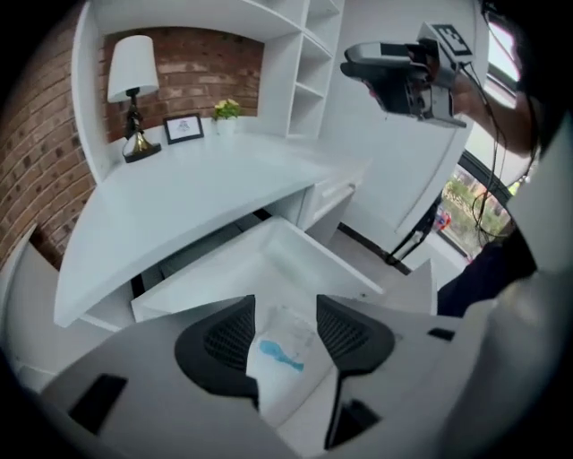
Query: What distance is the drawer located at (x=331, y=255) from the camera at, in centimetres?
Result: approx. 27.3 cm
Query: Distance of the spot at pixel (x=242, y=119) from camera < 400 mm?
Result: no
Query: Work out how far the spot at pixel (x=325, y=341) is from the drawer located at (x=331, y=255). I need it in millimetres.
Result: approx. 208 mm
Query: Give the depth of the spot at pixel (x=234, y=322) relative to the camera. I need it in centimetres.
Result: approx. 6.6 cm
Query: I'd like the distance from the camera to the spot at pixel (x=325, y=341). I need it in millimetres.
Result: approx. 78 mm
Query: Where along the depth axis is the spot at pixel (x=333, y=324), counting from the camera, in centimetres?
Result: approx. 7.1 cm
